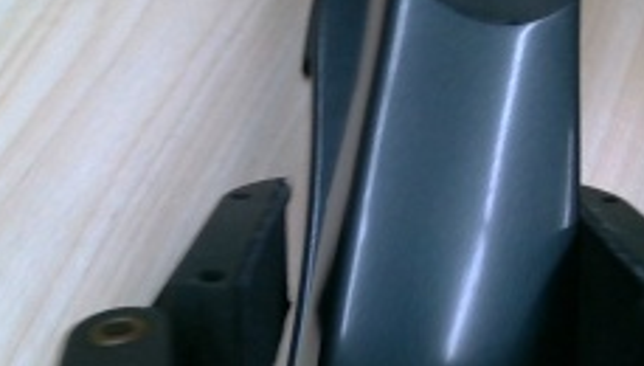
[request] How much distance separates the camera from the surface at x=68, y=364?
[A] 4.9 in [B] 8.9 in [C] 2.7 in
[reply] [C]
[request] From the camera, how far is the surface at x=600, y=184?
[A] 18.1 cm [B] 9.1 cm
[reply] [A]
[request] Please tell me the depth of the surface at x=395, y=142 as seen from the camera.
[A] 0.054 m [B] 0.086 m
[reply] [B]
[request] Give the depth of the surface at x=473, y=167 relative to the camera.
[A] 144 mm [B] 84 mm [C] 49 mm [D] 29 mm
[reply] [B]
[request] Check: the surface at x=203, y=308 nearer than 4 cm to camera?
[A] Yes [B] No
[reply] [B]
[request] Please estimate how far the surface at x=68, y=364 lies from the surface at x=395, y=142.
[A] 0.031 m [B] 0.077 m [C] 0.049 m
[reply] [C]
